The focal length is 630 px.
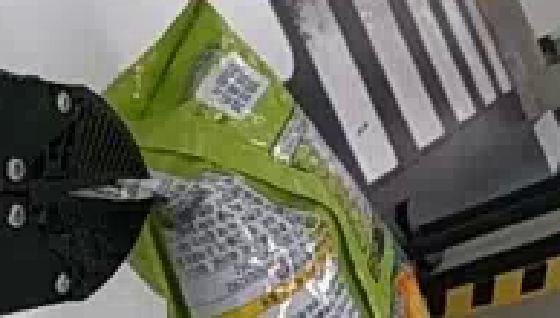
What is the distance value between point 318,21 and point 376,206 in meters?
0.81

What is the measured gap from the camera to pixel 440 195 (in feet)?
10.18

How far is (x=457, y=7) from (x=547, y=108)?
1.69m

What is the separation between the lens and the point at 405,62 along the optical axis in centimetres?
342.2

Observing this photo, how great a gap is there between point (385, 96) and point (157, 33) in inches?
102.31

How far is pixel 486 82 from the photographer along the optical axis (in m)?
5.00

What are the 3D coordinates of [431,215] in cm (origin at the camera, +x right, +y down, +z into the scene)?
(71.8, 26.6, 290.1)

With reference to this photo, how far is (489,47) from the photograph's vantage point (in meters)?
5.62

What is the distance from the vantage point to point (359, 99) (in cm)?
269.3

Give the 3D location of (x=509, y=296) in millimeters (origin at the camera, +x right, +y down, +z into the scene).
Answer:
(797, 476, 2092)

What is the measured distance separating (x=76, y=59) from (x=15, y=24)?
38mm

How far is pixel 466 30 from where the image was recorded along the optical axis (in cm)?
505.6

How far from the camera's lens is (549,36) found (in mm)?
8088

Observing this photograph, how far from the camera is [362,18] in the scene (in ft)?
10.10

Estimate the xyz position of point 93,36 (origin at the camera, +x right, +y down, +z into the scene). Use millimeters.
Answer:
(-112, -74, 397)

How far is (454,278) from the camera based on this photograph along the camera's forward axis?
1401 millimetres

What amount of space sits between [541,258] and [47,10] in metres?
1.19
